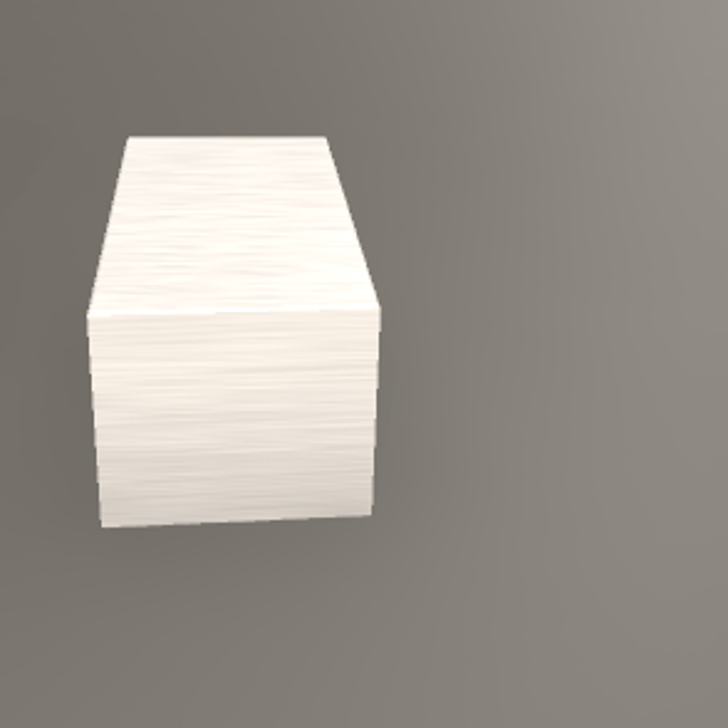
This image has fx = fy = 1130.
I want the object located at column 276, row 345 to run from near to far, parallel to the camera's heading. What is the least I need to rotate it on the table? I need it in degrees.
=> 8°
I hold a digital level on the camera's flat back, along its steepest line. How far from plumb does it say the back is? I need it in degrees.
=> 28°
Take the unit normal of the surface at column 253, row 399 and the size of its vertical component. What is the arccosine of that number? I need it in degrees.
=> 90°
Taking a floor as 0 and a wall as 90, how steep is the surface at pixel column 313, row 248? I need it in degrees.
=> 0°
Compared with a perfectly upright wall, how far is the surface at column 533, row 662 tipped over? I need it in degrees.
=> 90°
